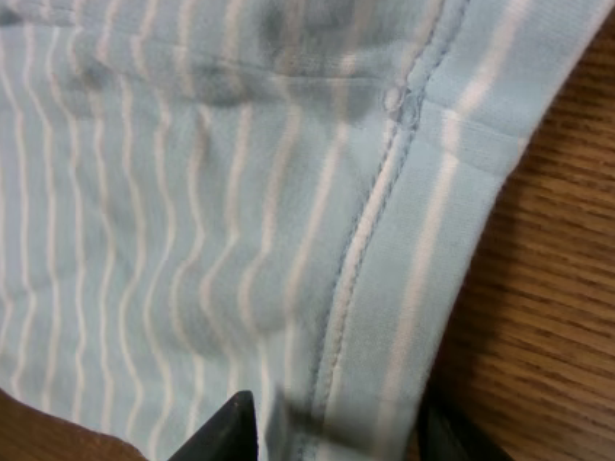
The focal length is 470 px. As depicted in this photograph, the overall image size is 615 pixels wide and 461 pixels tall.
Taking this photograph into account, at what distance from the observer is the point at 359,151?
90mm

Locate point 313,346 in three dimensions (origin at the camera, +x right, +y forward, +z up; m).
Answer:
(0.001, 0.097, -0.024)

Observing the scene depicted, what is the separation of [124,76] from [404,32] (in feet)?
0.205

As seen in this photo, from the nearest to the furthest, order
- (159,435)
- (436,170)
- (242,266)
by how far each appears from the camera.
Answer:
(436,170)
(242,266)
(159,435)

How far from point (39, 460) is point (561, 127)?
173 mm

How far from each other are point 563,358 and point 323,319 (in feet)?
0.150

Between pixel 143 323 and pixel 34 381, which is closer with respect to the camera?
pixel 143 323

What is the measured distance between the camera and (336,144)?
3.63 inches

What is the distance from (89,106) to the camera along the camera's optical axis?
11.5cm

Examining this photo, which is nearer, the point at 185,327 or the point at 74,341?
the point at 185,327

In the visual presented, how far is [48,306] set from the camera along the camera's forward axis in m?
0.138

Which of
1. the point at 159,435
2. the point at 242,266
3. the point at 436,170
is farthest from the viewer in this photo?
the point at 159,435

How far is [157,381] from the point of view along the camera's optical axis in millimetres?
125

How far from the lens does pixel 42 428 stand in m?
0.149

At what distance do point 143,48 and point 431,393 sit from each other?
0.299 ft

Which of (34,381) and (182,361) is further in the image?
(34,381)

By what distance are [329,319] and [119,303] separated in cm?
6.0

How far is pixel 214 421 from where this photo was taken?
0.258 feet

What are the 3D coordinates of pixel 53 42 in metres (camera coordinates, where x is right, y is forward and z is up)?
(-0.058, 0.115, 0.043)

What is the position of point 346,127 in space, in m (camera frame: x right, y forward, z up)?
(0.008, 0.091, 0.020)

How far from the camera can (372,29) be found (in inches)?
3.26

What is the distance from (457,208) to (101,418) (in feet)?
0.380

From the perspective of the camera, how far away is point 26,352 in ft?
0.478
